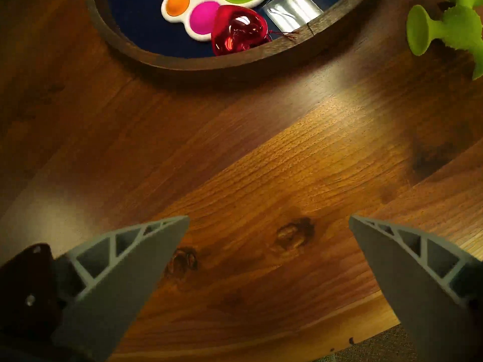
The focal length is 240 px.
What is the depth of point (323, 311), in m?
0.25
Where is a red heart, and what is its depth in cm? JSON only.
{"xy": [240, 29], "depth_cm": 24.5}
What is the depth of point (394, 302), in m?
0.08
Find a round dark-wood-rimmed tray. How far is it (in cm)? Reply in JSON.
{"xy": [311, 38], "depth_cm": 22.3}
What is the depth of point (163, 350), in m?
0.28
